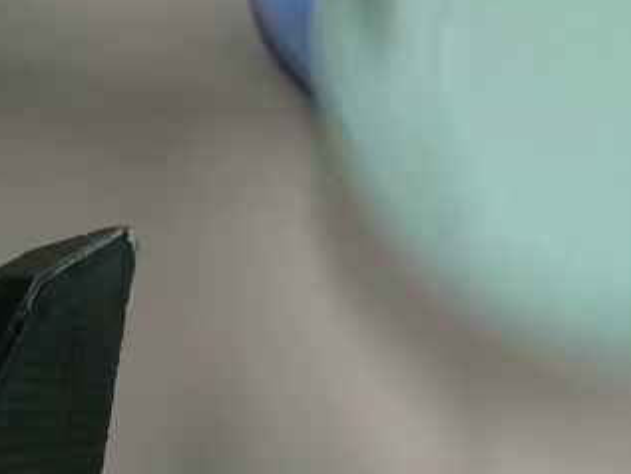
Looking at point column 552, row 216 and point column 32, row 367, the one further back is point column 552, row 216.
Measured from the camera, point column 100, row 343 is 0.088 m away.
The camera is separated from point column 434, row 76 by 0.230 m.
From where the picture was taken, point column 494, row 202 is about 0.227 m away.
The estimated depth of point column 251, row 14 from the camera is 0.398 m.
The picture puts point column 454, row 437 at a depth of 0.292 m.
